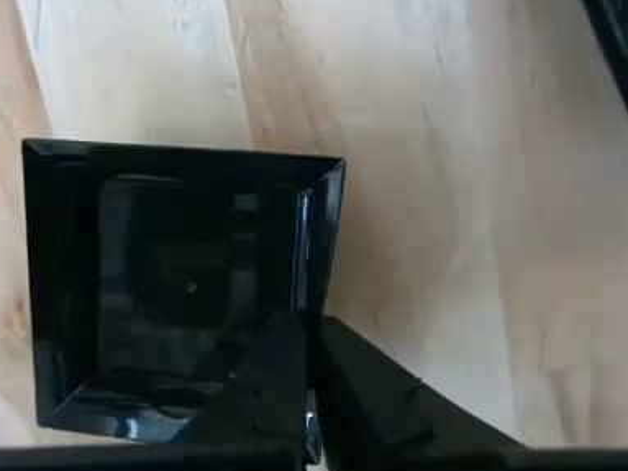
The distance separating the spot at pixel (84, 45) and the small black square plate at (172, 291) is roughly 67 mm.
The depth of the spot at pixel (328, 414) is 87 mm.
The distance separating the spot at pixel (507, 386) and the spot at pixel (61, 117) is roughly 143 mm.
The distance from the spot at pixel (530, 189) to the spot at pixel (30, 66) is 134 mm.
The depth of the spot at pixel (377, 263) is 146 mm.
